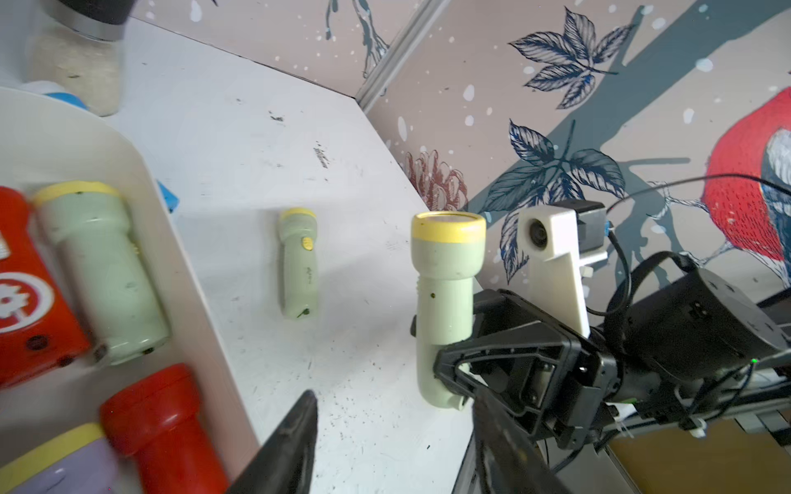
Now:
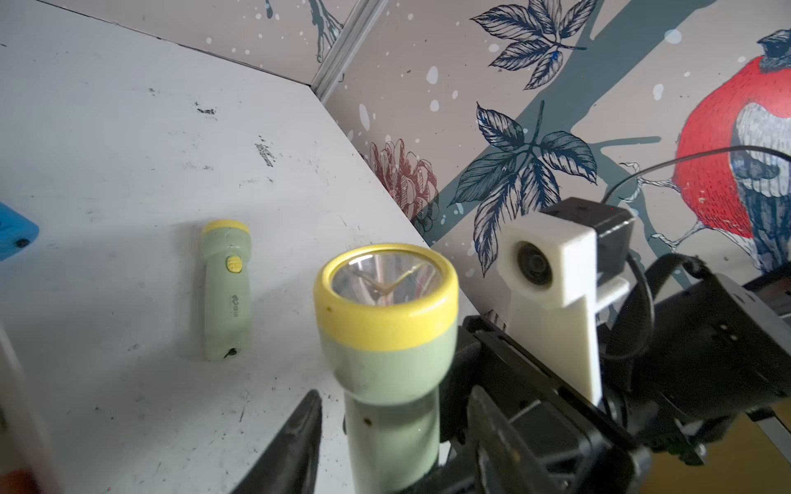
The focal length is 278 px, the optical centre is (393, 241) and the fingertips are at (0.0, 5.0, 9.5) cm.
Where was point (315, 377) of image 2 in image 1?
[363, 347]
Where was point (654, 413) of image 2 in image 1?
[655, 384]
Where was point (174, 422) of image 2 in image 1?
[265, 359]
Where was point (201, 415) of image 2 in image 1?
[282, 358]
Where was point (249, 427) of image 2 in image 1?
[315, 374]
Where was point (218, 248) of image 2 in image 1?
[296, 229]
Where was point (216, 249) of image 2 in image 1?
[294, 230]
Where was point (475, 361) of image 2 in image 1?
[502, 310]
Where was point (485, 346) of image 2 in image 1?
[508, 299]
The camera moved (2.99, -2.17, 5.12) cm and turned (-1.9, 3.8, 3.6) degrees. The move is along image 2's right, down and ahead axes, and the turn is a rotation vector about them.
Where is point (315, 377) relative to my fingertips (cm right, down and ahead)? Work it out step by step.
In image 1: (363, 347)
Lens distortion: small
Corrected for the turn = (363, 347) rotated by (1.9, -3.8, -3.6) degrees = (351, 340)
Parallax in y = 340 - 377 = -37 px
Pixels from centre = 340 - 241 = 99 px
Depth = (focal length × move down - pixels from centre × move ahead) / parallax = (278 × (-2.17) - 99 × 5.12) / (-37) = (-603.26 - 506.88) / (-37) = -1110.14 / (-37) = 30.0 cm
Right of the camera ≈ -8.5 cm
Down from the camera ≈ 13.8 cm
Offset = (right, down, depth) - fingertips = (-8.5, 13.8, 30.0) - (0.0, 5.0, 9.5) = (-8.5, 8.8, 20.5) cm
Is that point where the fingertips would close? no
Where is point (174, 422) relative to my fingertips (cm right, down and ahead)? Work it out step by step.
In image 1: (265, 359)
Lens distortion: small
Corrected for the turn = (265, 359) rotated by (1.9, -3.8, -3.6) degrees = (252, 360)
Parallax in x = 252 - 174 = 78 px
Pixels from centre = 252 - 393 = -141 px
Depth = (focal length × move right - pixels from centre × move ahead) / parallax = (278 × 2.99 - (-141) × 5.12) / 78 = (831.22 - (-721.92)) / 78 = 1553.14 / 78 = 19.9 cm
Right of the camera ≈ -15.8 cm
Down from the camera ≈ 12.2 cm
Offset = (right, down, depth) - fingertips = (-15.8, 12.2, 19.9) - (0.0, 5.0, 9.5) = (-15.8, 7.2, 10.4) cm
Is that point where the fingertips would close? no
